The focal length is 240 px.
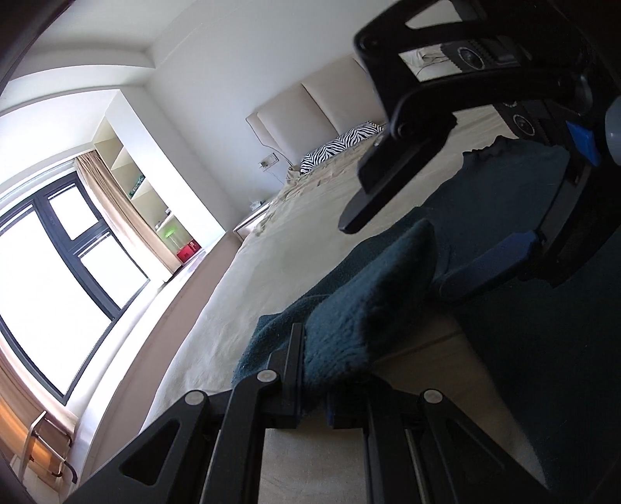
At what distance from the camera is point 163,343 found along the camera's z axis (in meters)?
1.056

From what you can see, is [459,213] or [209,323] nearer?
[459,213]

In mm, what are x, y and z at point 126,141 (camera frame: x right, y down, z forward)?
(-1899, -1297, 1630)

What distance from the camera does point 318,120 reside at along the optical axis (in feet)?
5.339

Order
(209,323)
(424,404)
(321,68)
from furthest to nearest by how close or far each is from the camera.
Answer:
(321,68)
(209,323)
(424,404)

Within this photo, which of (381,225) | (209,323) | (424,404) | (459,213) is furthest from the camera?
(209,323)

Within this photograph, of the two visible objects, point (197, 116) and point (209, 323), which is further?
point (197, 116)

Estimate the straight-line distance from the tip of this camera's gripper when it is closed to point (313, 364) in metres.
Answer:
0.040

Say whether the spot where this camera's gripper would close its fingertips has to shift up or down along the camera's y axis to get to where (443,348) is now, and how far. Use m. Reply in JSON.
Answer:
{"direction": "down", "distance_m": 0.023}

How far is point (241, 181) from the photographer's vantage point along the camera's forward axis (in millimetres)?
2222

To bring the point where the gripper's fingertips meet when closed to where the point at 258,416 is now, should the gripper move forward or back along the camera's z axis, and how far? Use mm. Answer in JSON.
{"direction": "back", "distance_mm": 67}

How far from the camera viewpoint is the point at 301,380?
8.4 centimetres

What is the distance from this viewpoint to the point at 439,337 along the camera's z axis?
0.155 meters

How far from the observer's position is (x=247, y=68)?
5.019 feet

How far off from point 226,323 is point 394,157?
0.368m

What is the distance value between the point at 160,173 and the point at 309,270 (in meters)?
2.247

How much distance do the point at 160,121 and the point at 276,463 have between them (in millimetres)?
2774

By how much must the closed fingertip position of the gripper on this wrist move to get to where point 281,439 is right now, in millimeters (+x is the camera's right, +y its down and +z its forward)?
(-24, 105, 26)

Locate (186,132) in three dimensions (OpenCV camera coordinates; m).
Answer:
(-1.320, -1.427, 1.967)

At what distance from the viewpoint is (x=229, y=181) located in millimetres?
2239

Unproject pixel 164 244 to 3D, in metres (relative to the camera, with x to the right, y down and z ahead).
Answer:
(-1.614, -0.260, 2.251)

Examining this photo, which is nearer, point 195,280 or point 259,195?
point 195,280

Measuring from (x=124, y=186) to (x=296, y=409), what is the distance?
3007 mm

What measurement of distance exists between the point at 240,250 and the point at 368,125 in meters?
1.214

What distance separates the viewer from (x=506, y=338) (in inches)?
4.32

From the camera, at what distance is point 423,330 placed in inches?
6.76

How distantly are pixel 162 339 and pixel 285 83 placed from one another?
2127 millimetres
